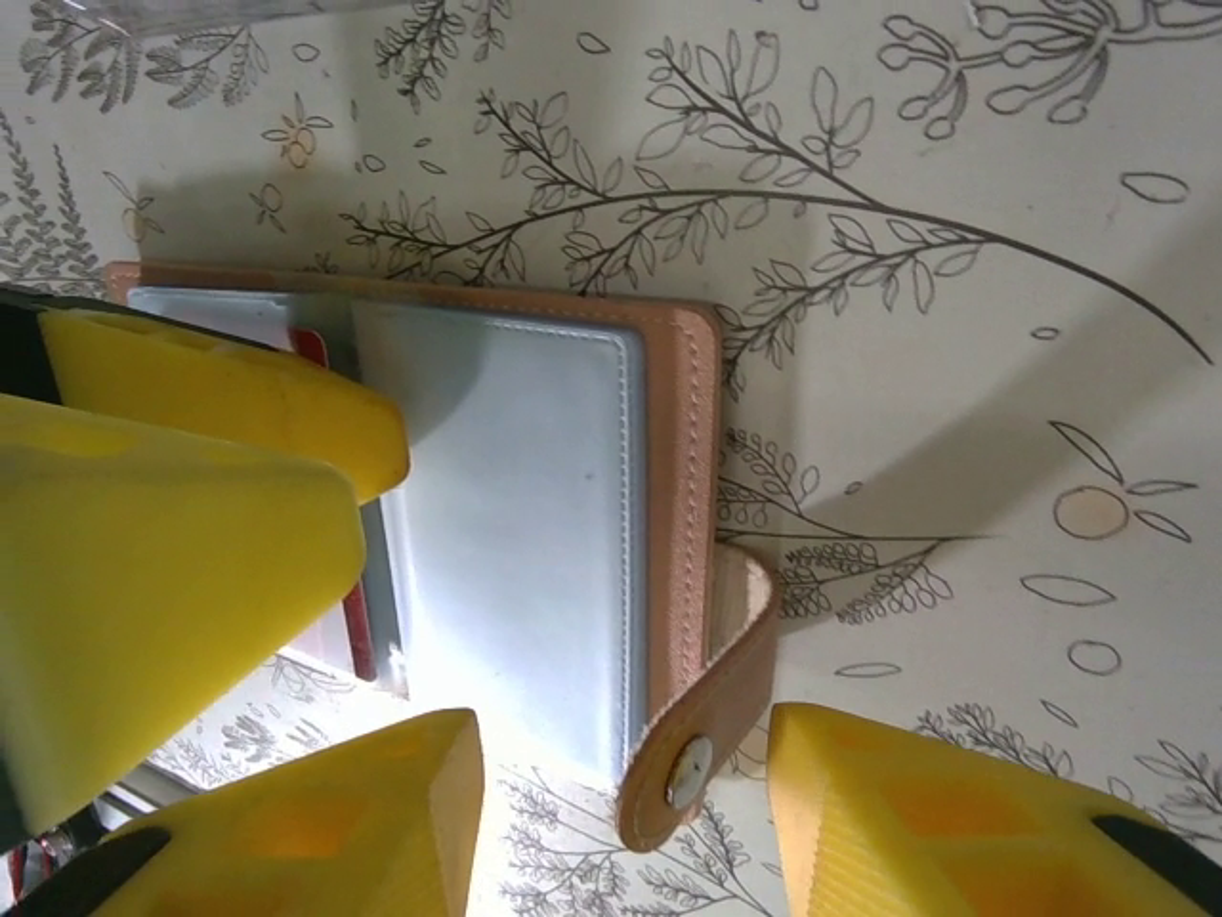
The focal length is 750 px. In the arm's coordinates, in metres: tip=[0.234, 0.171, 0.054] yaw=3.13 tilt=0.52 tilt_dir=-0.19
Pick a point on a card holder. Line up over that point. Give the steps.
Card holder: at (518, 518)
Spot straight below the gripper: (638, 725)
Offset right in the image ≈ -0.042 m
Offset up in the image ≈ 0.008 m
Image right, in the arm's axes = (cos(yaw), sin(yaw)) = (cos(3.13), sin(3.13)) = (-1.000, 0.012)
Image up, in the arm's axes = (-sin(yaw), cos(yaw)) = (-0.012, -1.000)
Move = offset right * image right + offset up * image up = -0.042 * (-1.000, 0.012) + 0.008 * (-0.012, -1.000) = (0.042, -0.009) m
New position = tip + move = (0.234, 0.171) + (0.042, -0.009) = (0.276, 0.162) m
Distance to move = sqrt(0.042^2 + (-0.009)^2) = 0.043 m
Lined up to begin with (within 0.02 m)? 0.043 >= 0.02, so no
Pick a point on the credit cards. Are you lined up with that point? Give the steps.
Credit cards: at (359, 640)
Spot straight below the gripper: (638, 725)
Offset right in the image ≈ -0.091 m
Offset up in the image ≈ -0.034 m (as if seen from straight overhead; perspective puts the point's pixel above the landing spot)
Image right, in the arm's axes = (cos(yaw), sin(yaw)) = (cos(3.13), sin(3.13)) = (-1.000, 0.012)
Image up, in the arm's axes = (-sin(yaw), cos(yaw)) = (-0.012, -1.000)
Move = offset right * image right + offset up * image up = -0.091 * (-1.000, 0.012) + (-0.034) * (-0.012, -1.000) = (0.091, 0.033) m
New position = tip + move = (0.234, 0.171) + (0.091, 0.033) = (0.325, 0.204) m
Distance to move = sqrt(0.091^2 + 0.033^2) = 0.097 m
Lined up (within 0.02 m)? 0.097 >= 0.02, so no
